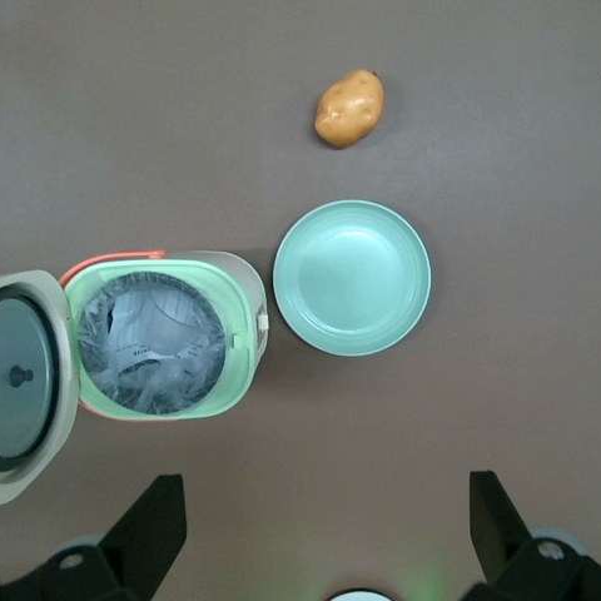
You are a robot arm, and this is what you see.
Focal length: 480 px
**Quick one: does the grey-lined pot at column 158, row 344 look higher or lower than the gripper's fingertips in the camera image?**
higher

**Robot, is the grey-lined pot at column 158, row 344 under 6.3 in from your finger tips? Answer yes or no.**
no

